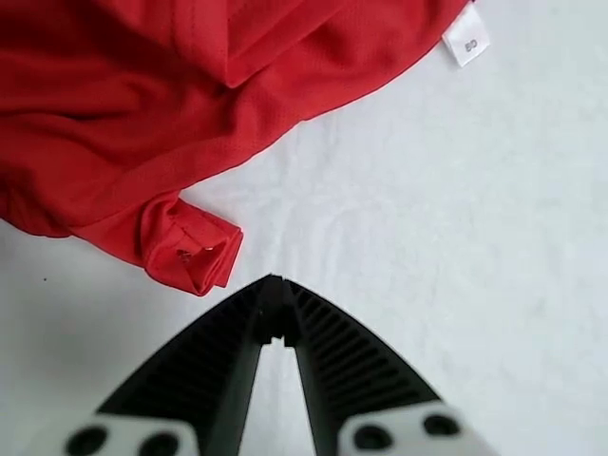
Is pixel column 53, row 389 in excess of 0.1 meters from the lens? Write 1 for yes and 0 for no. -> 1
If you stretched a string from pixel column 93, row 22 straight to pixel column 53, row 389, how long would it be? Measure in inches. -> about 7.2 inches
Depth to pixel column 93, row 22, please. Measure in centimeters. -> about 14.9 centimeters
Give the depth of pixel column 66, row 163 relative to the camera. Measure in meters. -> about 0.151 meters
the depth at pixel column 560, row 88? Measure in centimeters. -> about 16.8 centimeters
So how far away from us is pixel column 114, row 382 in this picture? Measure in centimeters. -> about 22.3 centimeters
